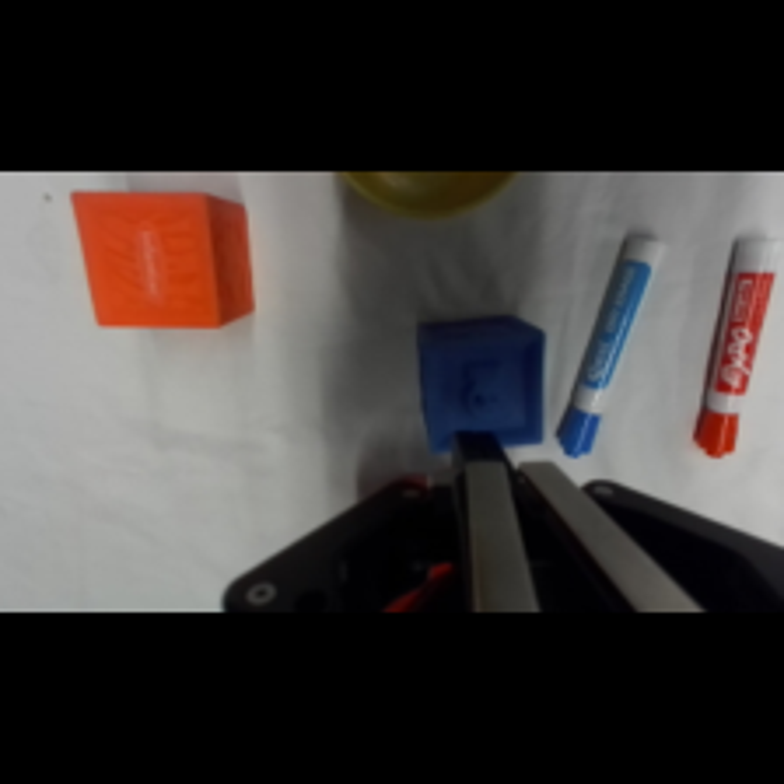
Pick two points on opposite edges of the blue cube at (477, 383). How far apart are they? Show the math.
Actual size ≈ 5.7 cm
Edge pixels: (420, 388), (539, 379)
Size in the image = √((539 - 420)² + (388 - 379)²) = 119 px
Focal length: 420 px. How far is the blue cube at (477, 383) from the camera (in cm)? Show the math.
Distance from the camera = focal length × actual size / size in the image = 420 × 5.7 / 119 = 20.1 cm
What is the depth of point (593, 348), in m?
0.246
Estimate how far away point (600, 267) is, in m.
0.238
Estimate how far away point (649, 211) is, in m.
0.230
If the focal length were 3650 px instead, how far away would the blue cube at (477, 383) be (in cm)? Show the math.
Distance from the camera = focal length × actual size / size in the image = 3650 × 5.7 / 119 = 174.8 cm
